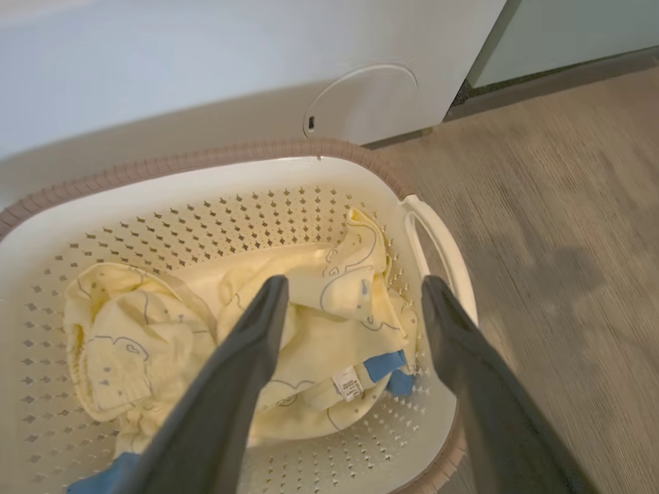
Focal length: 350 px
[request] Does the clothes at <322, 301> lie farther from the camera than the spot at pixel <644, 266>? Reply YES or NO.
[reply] NO
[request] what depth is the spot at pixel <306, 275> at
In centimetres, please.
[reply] About 26.7 cm from the camera.
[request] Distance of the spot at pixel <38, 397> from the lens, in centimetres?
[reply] That's 24.8 cm.
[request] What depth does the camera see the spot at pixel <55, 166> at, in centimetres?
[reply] About 26.9 cm from the camera.
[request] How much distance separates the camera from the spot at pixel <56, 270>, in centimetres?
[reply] Around 27.1 cm.
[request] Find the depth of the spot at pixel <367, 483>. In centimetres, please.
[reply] Roughly 21.0 cm.
